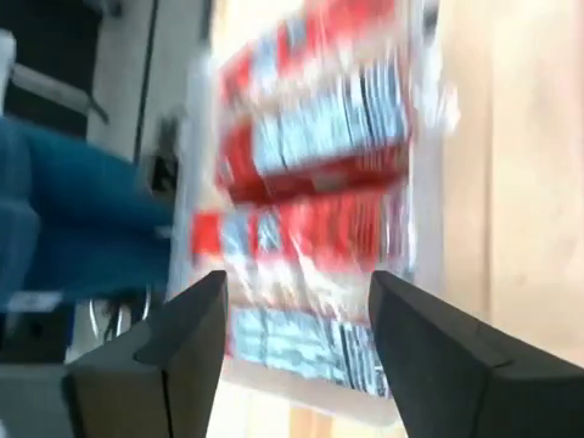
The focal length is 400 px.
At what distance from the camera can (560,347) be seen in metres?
0.167

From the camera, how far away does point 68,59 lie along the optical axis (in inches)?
95.23

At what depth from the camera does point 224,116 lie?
12.28 inches

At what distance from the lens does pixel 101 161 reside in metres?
0.807

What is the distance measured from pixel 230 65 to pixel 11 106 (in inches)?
96.98

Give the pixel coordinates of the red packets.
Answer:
[319, 183]

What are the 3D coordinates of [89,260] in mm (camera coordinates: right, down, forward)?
(-436, 90, 815)

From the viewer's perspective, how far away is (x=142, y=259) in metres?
0.926

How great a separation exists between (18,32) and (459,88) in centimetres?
278.5

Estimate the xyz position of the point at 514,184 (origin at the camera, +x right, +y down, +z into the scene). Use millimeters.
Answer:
(105, -16, 195)

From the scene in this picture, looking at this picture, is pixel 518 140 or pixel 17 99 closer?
pixel 518 140

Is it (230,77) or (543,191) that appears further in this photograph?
(230,77)

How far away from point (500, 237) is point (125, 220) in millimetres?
832

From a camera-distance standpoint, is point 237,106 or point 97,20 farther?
point 97,20

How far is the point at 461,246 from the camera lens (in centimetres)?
20.4

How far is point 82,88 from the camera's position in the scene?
2.491 m

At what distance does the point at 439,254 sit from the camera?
8.15 inches

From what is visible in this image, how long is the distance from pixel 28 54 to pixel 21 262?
2.195 m
